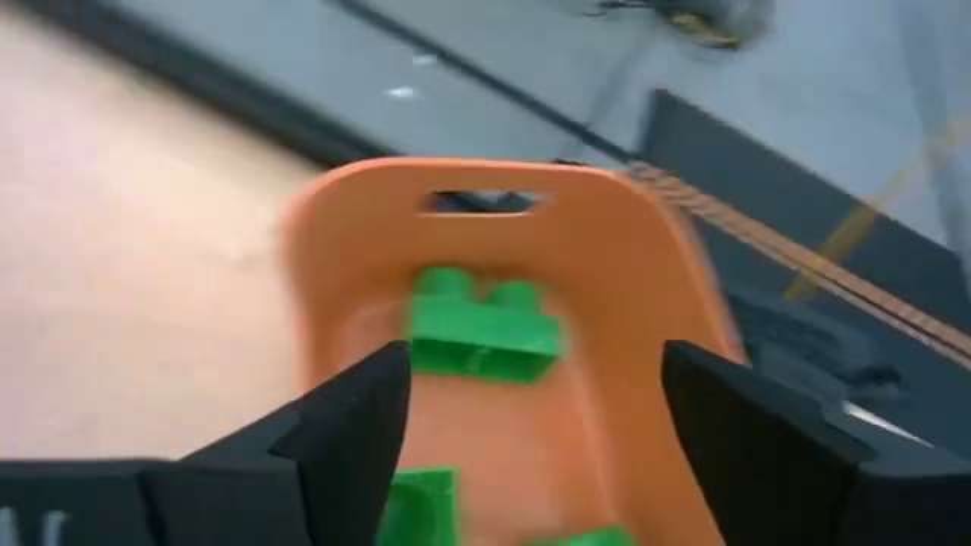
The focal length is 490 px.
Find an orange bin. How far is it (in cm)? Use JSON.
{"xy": [562, 448], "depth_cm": 20.5}
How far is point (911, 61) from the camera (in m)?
2.89
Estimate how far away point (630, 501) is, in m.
0.19
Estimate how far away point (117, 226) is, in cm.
19.2
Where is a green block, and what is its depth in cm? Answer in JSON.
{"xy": [490, 340], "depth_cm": 18.7}
